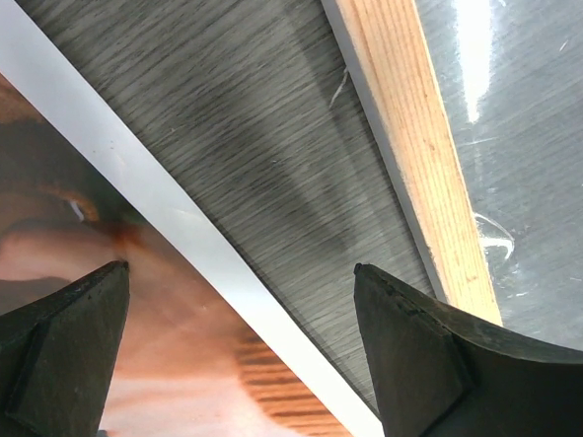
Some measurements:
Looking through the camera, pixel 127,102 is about 11.5 centimetres away.
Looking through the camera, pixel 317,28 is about 11.4 centimetres away.
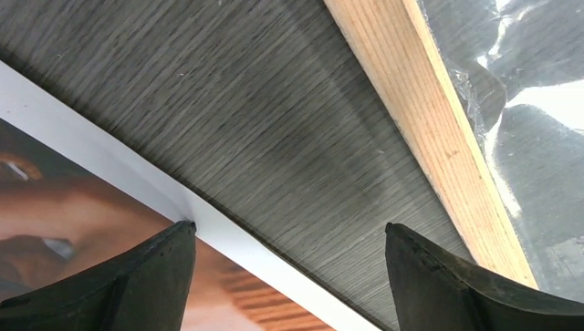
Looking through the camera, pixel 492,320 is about 6.7 centimetres away.
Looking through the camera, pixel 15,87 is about 11.0 centimetres away.
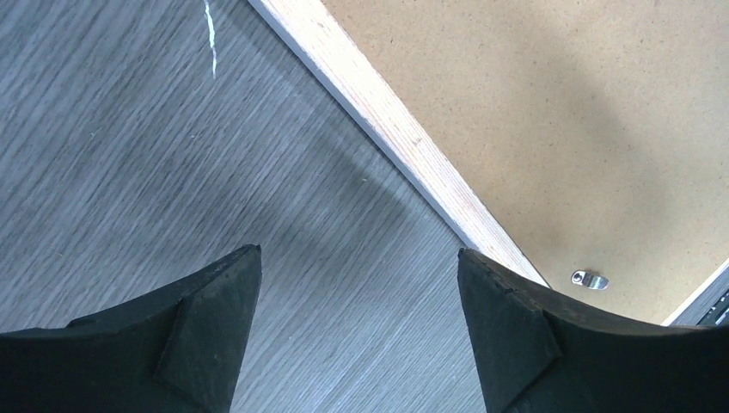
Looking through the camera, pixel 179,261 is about 15.2 centimetres away.
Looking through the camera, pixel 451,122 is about 15.2 centimetres away.
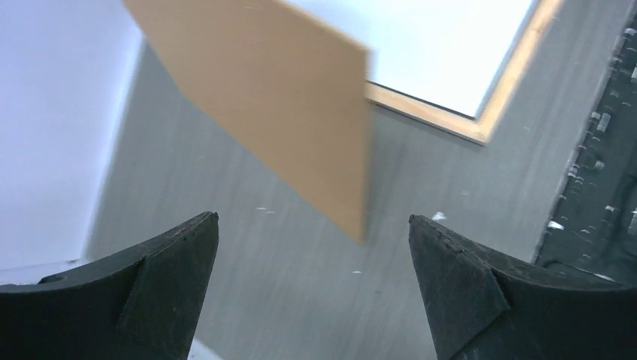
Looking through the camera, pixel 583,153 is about 31.4 centimetres away.
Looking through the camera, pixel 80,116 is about 59.2 centimetres away.
